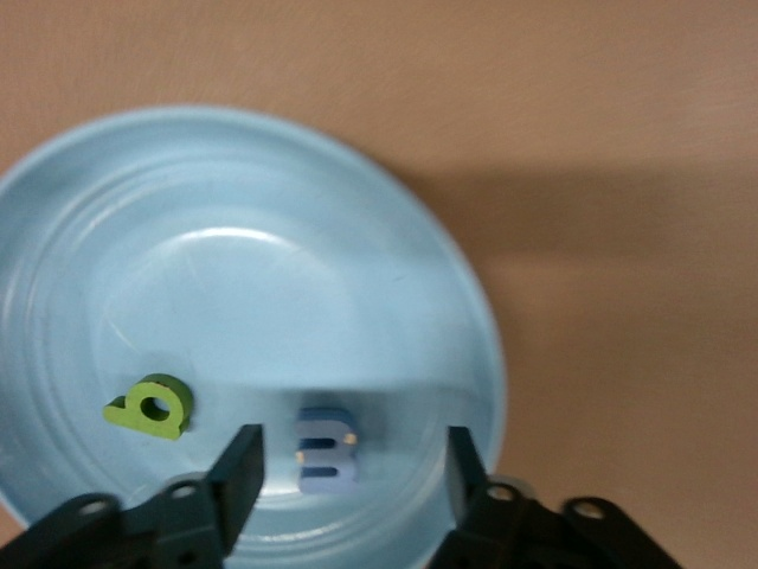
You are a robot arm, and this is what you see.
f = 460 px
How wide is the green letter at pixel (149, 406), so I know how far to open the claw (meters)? Approximately 0.026 meters
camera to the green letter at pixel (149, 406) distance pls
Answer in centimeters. Approximately 18.1 centimeters
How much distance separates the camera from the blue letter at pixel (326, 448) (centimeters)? Approximately 17.8 centimeters
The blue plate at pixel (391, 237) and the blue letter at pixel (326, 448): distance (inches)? Approximately 3.4 inches
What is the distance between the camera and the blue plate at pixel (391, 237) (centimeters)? Approximately 15.8 centimeters
